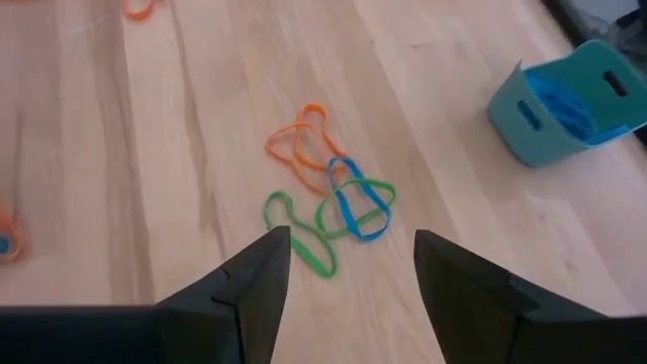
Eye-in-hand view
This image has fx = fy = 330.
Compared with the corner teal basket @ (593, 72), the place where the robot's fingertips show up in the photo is lower.
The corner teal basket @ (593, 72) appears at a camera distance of 36 cm.
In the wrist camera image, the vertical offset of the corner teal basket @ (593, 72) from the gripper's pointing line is 4 cm up.
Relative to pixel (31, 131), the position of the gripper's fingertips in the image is lower.
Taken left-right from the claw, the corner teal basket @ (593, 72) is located 29 cm right.
